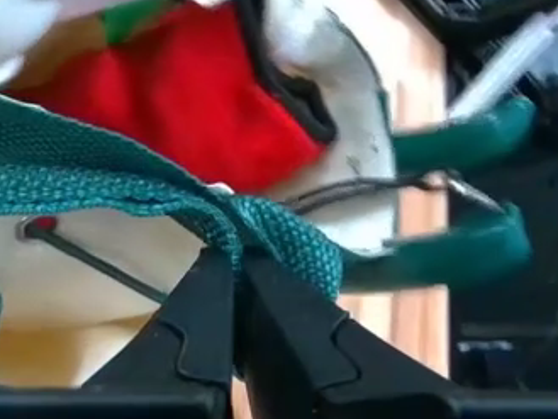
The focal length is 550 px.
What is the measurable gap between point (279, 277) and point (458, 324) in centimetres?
48.6

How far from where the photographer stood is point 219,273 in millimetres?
91

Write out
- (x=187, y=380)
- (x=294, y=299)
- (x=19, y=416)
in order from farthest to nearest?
(x=294, y=299) > (x=187, y=380) > (x=19, y=416)

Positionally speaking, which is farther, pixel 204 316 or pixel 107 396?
pixel 204 316

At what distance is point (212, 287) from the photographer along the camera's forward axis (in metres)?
0.085

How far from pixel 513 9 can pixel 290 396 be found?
593 millimetres

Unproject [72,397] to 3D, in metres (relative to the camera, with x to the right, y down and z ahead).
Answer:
(-0.013, 0.012, 0.034)

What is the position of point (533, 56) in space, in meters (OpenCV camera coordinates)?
(0.244, -0.150, 0.579)

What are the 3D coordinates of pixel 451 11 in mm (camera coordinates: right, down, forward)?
(175, -206, 597)

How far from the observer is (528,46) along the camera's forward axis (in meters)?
0.575

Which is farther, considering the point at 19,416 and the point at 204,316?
the point at 204,316

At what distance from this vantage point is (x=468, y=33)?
0.600 metres

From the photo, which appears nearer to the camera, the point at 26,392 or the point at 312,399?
the point at 26,392

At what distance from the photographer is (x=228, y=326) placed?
0.239 feet

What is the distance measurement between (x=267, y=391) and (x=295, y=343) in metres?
0.014

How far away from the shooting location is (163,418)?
0.034m

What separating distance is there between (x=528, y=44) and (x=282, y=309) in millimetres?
577

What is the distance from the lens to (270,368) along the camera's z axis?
0.253ft

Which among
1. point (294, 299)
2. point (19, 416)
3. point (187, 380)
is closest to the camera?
point (19, 416)

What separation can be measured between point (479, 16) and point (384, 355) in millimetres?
595

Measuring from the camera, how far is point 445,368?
19.76 inches

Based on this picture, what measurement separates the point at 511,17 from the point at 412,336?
1.092ft

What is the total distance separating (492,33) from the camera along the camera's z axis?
0.593 metres
